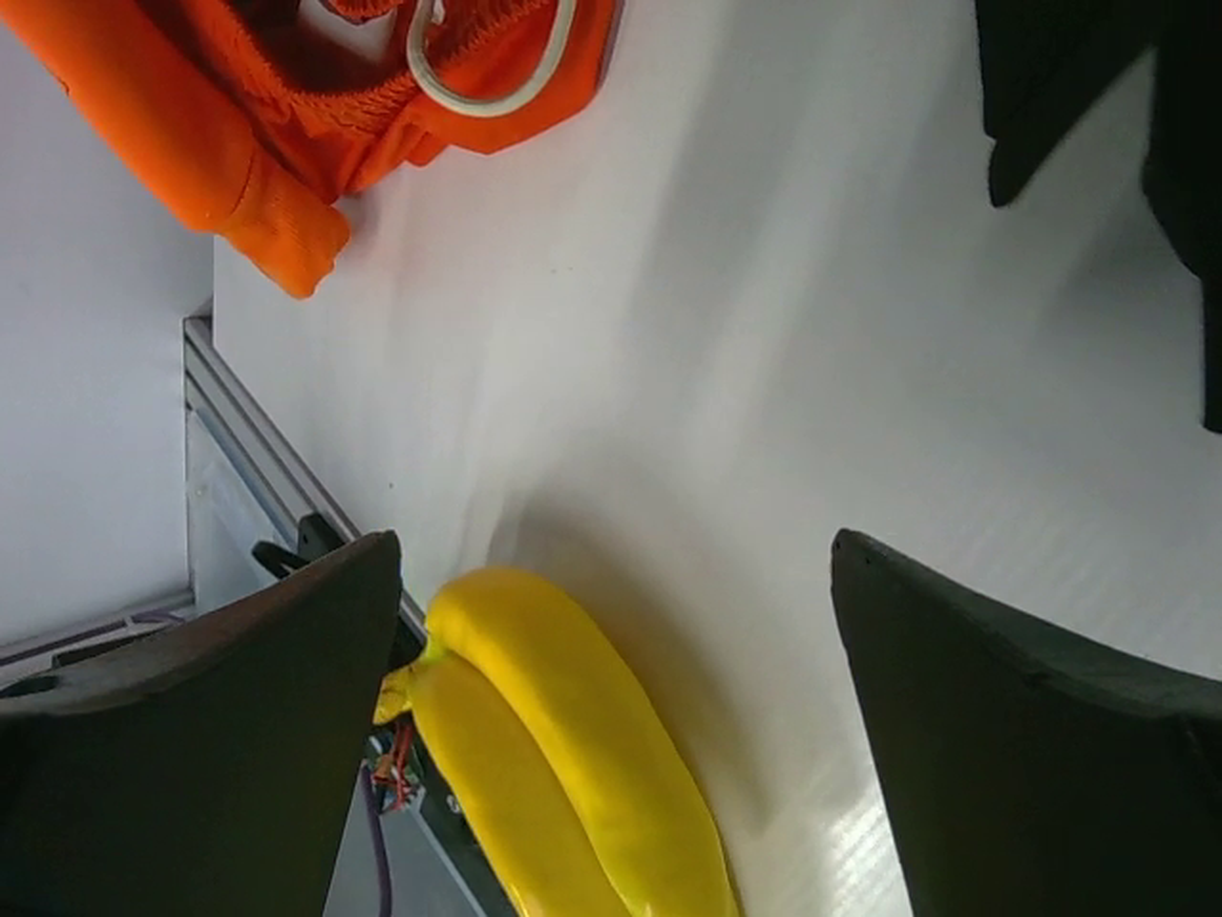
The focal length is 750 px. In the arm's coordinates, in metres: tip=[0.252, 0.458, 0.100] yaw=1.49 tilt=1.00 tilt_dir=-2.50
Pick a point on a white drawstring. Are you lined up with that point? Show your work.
White drawstring: at (430, 85)
Where the gripper would land if it went straight down: (822, 483)
Offset right in the picture ≈ -0.097 m
Offset up in the picture ≈ 0.110 m
Picture right, in the arm's axes = (cos(yaw), sin(yaw)) = (cos(1.49), sin(1.49)) = (0.081, 0.997)
Picture up, in the arm's axes = (-sin(yaw), cos(yaw)) = (-0.997, 0.081)
Move = offset right · picture right + offset up · picture up = -0.097 · (0.081, 0.997) + 0.110 · (-0.997, 0.081) = (-0.118, -0.088) m
Goal = tip + move = (0.252, 0.458) + (-0.118, -0.088) = (0.134, 0.370) m
Length of the move = √((-0.118)² + (-0.088)²) = 0.147 m
Lined up (within 0.02 m)? 0.147 ≥ 0.02, so no
